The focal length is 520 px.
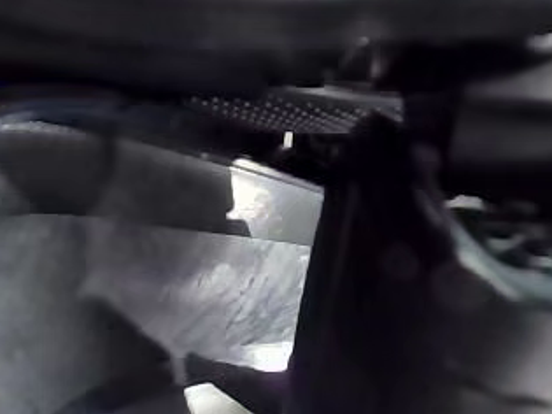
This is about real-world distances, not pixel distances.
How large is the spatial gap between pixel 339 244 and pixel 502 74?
0.081 ft

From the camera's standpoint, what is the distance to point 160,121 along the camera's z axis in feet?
0.258

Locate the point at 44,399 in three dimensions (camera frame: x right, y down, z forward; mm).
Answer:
(-42, 35, 91)

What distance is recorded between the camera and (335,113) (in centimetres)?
8.0

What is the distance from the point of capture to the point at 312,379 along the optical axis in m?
0.068

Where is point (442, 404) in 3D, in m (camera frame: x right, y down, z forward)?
(0.016, 0.019, 0.053)

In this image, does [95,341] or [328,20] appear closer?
[328,20]

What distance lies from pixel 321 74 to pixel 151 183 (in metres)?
0.035

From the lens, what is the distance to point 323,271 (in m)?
0.067

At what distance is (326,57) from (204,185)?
0.039 m

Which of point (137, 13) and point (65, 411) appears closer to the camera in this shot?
point (137, 13)

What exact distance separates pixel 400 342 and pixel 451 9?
0.106 ft

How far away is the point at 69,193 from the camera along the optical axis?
0.079 meters

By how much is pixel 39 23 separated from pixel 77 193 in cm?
3.5

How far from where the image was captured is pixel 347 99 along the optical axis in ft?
0.244

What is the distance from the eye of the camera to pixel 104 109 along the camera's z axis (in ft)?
0.240

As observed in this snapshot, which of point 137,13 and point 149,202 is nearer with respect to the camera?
point 137,13

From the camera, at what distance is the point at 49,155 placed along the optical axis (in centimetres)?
7.4

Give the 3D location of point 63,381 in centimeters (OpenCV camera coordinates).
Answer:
(-3.9, 3.2, 9.2)

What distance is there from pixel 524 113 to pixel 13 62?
0.057m

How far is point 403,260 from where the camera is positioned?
5.4 centimetres
